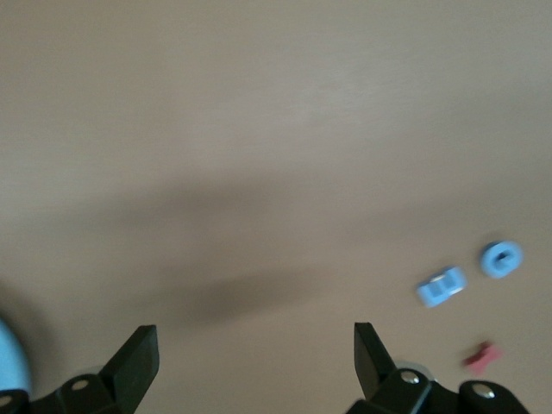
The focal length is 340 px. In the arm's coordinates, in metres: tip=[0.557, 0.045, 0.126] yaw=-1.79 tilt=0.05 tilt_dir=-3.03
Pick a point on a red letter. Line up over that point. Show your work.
Red letter: pixel (480, 354)
Going straight down, the gripper lands at: (261, 251)
Error right in the picture ≈ 0.209 m
Error up in the picture ≈ -0.108 m
Picture right, in the arm's axes = (cos(yaw), sin(yaw)) = (cos(-1.79), sin(-1.79)) = (-0.217, -0.976)
Picture up, in the arm's axes = (-sin(yaw), cos(yaw)) = (0.976, -0.217)
Move = error right · picture right + error up · picture up = 0.209 · (-0.217, -0.976) + (-0.108) · (0.976, -0.217) = (-0.151, -0.181) m
Goal = tip + move = (0.557, 0.045) + (-0.151, -0.181) = (0.406, -0.136) m
Length of the move = √((-0.151)² + (-0.181)²) = 0.236 m
Lined up to begin with (within 0.02 m)? 0.236 ≥ 0.02, so no
